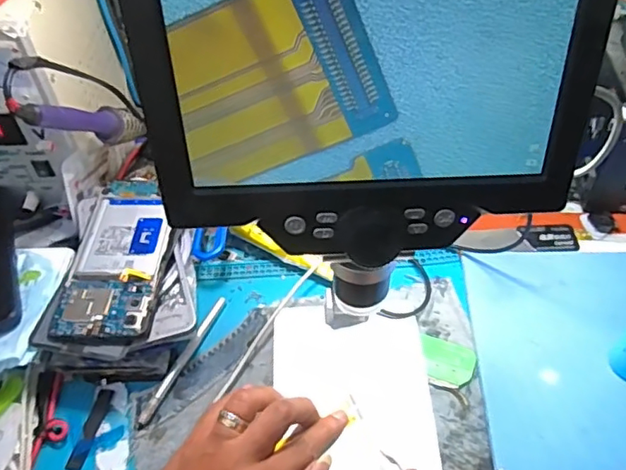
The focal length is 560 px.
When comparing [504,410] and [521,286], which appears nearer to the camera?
[504,410]

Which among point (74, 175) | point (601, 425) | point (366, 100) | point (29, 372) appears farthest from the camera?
point (74, 175)

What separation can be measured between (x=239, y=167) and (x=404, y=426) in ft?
0.881

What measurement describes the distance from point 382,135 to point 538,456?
29.3 centimetres

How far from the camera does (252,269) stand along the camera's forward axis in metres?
0.529

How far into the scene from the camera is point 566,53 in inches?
8.45

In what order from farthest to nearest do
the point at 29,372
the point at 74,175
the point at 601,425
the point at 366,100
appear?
the point at 74,175
the point at 29,372
the point at 601,425
the point at 366,100

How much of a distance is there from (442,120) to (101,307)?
31.9 cm

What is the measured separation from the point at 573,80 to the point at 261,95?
126 mm

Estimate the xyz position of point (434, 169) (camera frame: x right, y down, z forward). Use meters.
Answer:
(0.054, -0.029, 0.244)

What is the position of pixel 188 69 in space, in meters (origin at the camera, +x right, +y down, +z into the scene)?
(-0.047, -0.063, 0.218)

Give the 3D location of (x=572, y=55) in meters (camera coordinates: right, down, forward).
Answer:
(0.103, -0.071, 0.214)

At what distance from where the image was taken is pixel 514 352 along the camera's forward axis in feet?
1.494

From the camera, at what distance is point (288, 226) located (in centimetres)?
26.0

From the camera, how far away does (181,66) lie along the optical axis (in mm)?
218

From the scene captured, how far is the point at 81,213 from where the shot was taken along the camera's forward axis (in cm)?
50.9

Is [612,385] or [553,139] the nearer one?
[553,139]

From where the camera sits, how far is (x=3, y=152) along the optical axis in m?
0.516

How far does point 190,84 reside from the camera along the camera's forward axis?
0.221 metres

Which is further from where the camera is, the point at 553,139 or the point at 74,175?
the point at 74,175

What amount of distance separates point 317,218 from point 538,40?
119 millimetres

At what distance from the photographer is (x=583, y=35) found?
0.688 ft

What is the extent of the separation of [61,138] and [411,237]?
0.366 m
